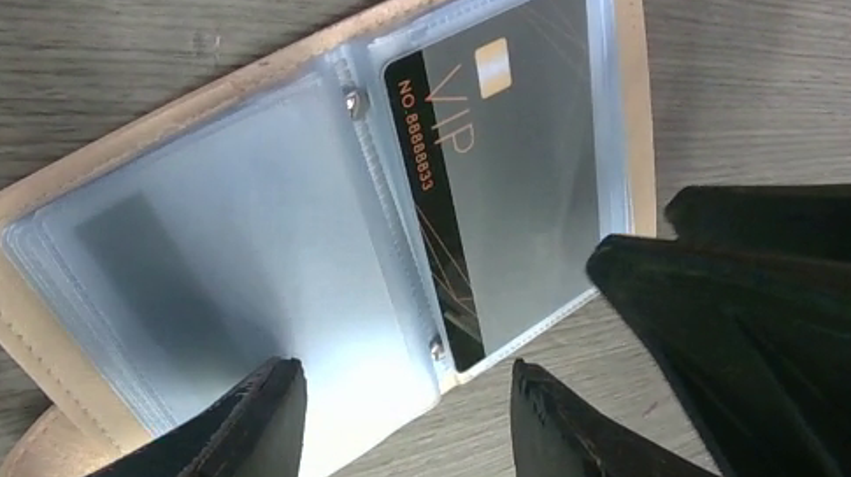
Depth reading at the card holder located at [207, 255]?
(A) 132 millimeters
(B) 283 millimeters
A
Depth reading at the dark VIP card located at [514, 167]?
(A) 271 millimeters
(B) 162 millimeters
B
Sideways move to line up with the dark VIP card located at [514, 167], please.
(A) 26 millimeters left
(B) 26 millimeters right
B
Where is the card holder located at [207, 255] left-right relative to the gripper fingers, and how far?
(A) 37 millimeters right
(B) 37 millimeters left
B
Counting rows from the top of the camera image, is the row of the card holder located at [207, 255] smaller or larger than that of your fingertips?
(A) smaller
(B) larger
A
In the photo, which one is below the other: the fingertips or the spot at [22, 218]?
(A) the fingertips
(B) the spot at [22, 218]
A
